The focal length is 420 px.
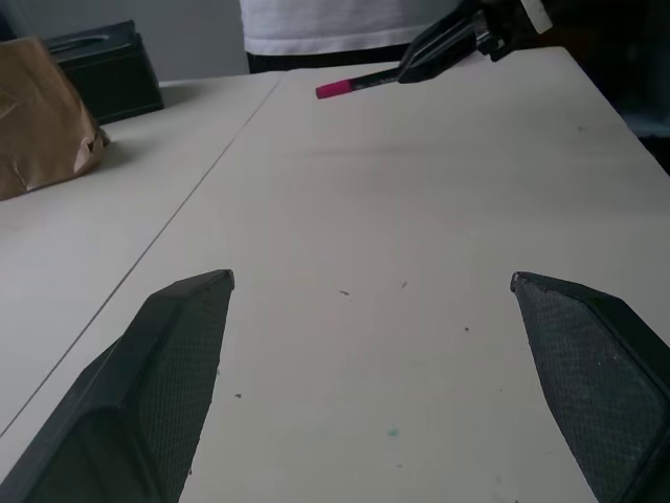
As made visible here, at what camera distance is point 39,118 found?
36.7 centimetres

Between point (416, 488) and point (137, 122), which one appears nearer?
point (416, 488)

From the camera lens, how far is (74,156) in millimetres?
378

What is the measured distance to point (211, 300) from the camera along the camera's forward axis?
0.089 meters

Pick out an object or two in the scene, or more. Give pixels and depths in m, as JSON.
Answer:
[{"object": "capped marker", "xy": [356, 84], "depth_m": 0.306}]

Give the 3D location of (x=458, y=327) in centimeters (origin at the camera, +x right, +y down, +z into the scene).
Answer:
(5.7, 3.4, 19.1)

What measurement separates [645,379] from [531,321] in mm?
34

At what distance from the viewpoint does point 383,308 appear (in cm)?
20.6

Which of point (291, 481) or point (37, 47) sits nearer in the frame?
point (291, 481)

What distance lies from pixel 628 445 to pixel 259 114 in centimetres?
45.0

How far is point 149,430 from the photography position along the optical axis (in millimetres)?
61

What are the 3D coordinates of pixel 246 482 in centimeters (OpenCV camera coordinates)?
(-3.1, 8.2, 14.7)

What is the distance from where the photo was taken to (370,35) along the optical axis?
0.587 m

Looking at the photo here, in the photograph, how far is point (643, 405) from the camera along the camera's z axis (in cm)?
6.1

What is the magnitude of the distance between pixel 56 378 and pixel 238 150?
0.806ft

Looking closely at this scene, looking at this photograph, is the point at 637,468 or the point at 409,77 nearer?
the point at 637,468

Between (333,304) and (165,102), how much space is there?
451mm

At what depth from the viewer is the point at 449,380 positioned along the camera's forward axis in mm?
171
